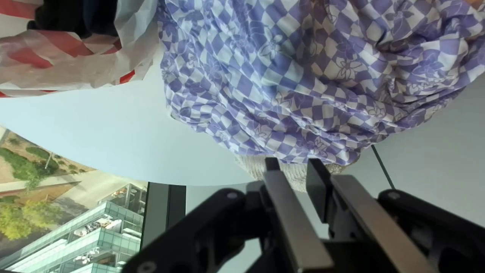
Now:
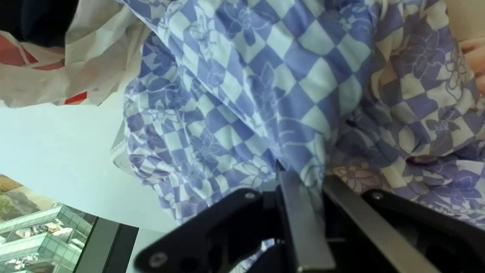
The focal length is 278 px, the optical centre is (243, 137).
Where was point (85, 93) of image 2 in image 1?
[134, 69]
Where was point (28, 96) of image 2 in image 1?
[104, 75]
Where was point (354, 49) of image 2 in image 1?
out of view
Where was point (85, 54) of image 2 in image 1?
[133, 34]
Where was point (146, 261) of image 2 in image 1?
on the gripper
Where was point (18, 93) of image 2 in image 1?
[97, 74]
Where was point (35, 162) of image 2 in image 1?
[95, 147]
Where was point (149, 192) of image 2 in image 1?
[191, 152]
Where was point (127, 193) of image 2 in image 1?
[174, 158]
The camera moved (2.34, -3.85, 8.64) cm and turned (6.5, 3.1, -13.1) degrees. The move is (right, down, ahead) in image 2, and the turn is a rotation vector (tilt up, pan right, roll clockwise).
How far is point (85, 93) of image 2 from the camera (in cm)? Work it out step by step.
In image 1: (134, 69)
Lens distortion: small
With the camera's turn undone = (134, 69) rotated by (-6.5, -3.1, 13.1) degrees = (134, 76)
Parallax in x = 134 − 85 = 49 px
Pixels from centre = 134 − 243 = -109 px
Depth = (focal length × move right − pixels from centre × move ahead) / parallax = (278 × 2.34 − (-109) × 8.64) / 49 = (650.52 − (-941.76)) / 49 = 1592.28 / 49 = 32.5 cm
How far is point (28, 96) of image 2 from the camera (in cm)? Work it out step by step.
In image 1: (104, 75)
Lens distortion: small
With the camera's turn undone = (104, 75) rotated by (-6.5, -3.1, 13.1) degrees = (103, 75)
Parallax in x = 103 − 28 = 75 px
Pixels from centre = 103 − 243 = -140 px
Depth = (focal length × move right − pixels from centre × move ahead) / parallax = (278 × 2.34 − (-140) × 8.64) / 75 = (650.52 − (-1209.6)) / 75 = 1860.12 / 75 = 24.8 cm
